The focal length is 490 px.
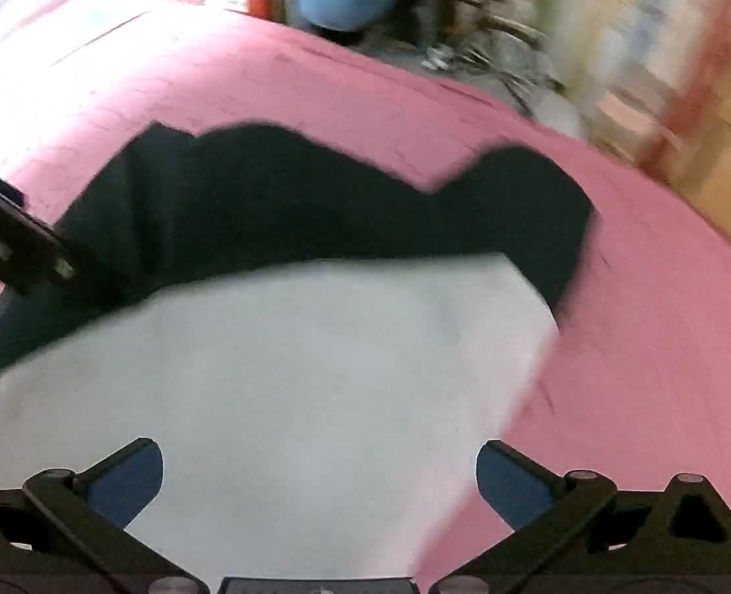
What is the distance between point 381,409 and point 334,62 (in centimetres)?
27.6

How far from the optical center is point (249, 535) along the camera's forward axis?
138 millimetres

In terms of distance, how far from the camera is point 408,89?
0.320 metres

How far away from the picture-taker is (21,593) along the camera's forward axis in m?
0.042

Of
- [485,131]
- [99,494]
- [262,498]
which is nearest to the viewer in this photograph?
[99,494]

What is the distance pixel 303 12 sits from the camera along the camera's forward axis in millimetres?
342

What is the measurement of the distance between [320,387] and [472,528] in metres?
0.087

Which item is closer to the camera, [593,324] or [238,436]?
[238,436]

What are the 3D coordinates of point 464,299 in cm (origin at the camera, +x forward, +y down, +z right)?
(18.4, 0.1, 3.7)

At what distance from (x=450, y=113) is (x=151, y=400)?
0.838ft

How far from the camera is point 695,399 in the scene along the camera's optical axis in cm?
21.1

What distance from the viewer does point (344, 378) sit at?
6.44 inches

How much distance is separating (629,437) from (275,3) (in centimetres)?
41.6

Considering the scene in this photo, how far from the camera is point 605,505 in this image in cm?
7.5

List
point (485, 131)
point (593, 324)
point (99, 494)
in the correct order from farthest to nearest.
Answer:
point (485, 131) → point (593, 324) → point (99, 494)

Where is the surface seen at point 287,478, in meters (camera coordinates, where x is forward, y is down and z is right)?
(0.148, 0.057, -0.024)

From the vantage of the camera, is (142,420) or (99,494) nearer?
(99,494)

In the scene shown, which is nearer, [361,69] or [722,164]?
[722,164]

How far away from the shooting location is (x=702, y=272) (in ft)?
0.828

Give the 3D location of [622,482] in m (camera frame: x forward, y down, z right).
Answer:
(0.190, 0.081, 0.118)

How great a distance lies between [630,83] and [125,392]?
34.5 cm

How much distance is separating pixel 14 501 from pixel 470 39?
1.220 feet

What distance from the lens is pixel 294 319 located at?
17.4 cm
